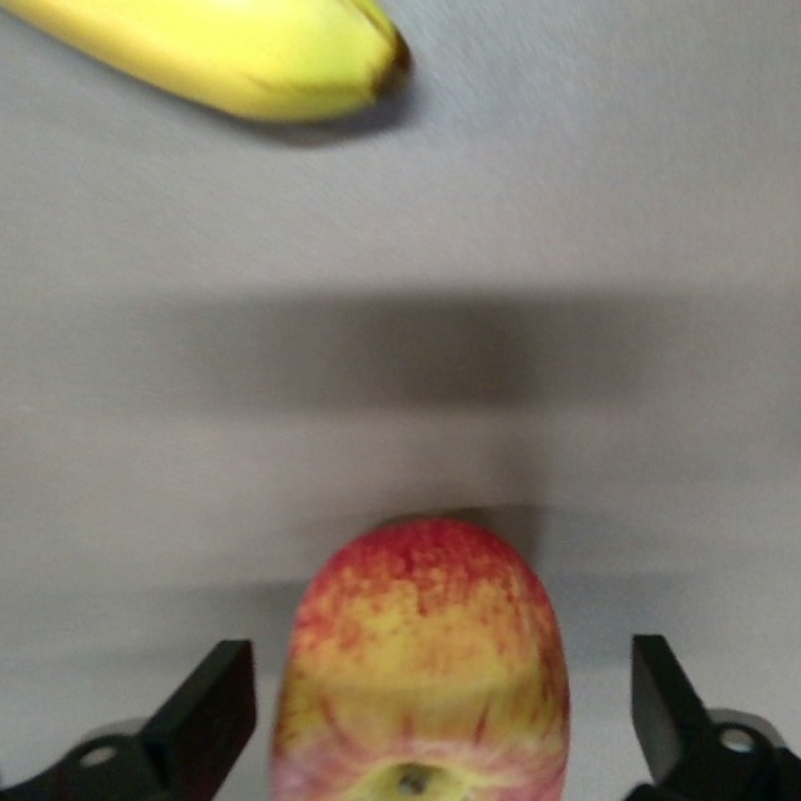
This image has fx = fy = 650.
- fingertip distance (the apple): 4.8 cm
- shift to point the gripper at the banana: left 2.9 cm, up 12.5 cm
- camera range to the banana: 10.8 cm
